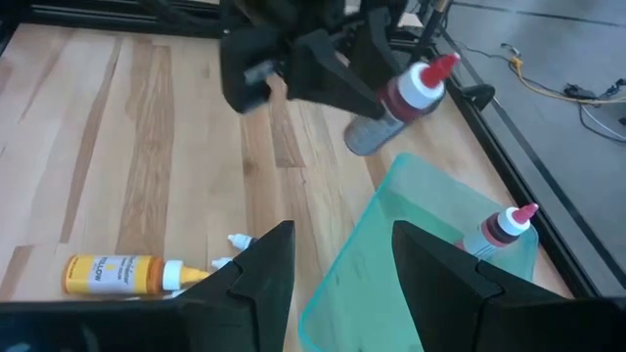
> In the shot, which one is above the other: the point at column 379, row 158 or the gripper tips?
the point at column 379, row 158
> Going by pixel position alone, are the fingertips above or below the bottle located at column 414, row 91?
below
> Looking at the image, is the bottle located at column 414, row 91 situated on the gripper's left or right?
right
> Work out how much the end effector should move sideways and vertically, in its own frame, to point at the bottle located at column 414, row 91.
right by 5.5 centimeters, up by 3.6 centimeters
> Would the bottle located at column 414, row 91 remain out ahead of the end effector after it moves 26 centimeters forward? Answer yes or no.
no
